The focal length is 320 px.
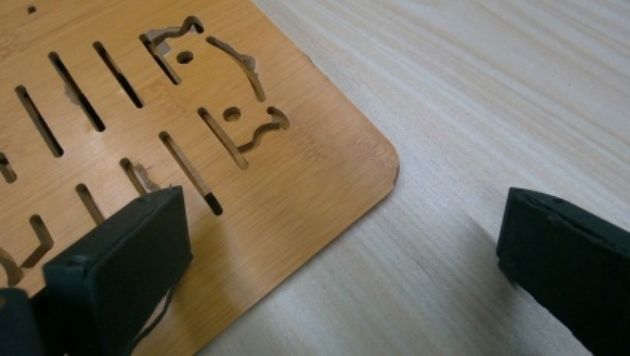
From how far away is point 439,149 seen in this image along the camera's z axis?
0.378ft

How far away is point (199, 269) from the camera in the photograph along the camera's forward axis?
87 mm

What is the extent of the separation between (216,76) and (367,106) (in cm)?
5.7

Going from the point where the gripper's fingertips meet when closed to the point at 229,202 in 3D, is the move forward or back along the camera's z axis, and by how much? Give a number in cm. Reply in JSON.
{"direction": "back", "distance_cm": 2.0}

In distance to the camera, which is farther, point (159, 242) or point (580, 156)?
point (580, 156)

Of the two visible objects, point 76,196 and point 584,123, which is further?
point 584,123

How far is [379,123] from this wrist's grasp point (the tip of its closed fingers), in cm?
3.3

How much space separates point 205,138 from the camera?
0.325 ft

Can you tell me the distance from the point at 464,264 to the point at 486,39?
0.324ft

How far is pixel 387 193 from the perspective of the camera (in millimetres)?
106

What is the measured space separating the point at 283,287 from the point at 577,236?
73 millimetres

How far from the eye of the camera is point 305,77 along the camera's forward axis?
0.351ft

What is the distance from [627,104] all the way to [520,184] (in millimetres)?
55

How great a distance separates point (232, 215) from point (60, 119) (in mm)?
66

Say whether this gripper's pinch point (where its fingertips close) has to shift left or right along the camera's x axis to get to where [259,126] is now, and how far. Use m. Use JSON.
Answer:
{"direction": "left", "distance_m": 0.026}

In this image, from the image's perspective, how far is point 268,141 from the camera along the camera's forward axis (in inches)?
3.87

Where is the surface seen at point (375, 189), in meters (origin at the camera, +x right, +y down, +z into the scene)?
(0.019, 0.004, 0.099)

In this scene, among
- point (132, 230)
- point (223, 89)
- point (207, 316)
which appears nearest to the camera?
point (132, 230)

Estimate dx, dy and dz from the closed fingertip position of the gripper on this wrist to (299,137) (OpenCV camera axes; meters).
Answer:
(-0.013, -0.019, -0.013)

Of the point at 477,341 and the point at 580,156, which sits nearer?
the point at 477,341

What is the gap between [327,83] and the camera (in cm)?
10.6

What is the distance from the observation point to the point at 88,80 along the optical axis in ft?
0.350

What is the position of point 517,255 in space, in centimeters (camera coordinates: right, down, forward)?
(4.9, 1.9, 7.8)

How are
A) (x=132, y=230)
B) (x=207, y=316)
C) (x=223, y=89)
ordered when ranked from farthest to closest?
(x=223, y=89) → (x=207, y=316) → (x=132, y=230)

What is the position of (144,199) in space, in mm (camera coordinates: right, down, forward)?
(-39, 5, 74)

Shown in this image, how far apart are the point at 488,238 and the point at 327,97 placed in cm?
6.7

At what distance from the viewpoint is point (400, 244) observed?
3.99 inches
